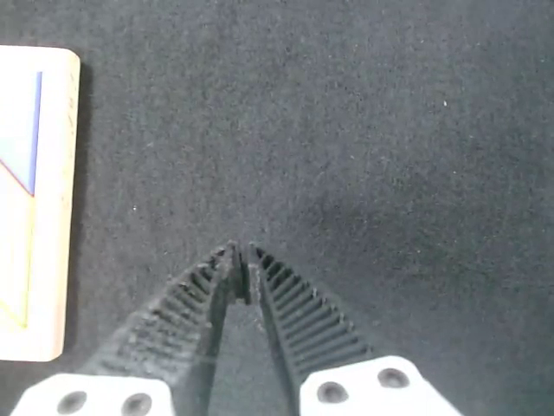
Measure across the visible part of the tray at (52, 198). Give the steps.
Physical size ≈ 12.0 cm
Edge pixels: (40, 47), (40, 360)
Apparent size = 360 − 47 = 313 px
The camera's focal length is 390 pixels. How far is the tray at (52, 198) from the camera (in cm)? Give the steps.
Distance = focal length × physical size / apparent size = 390 × 12.0 / 313 = 15.0 cm
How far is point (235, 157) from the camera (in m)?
0.16
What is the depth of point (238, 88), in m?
0.16
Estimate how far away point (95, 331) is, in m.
0.15
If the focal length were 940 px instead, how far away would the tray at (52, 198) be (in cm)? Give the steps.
Distance = focal length × physical size / apparent size = 940 × 12.0 / 313 = 36.0 cm
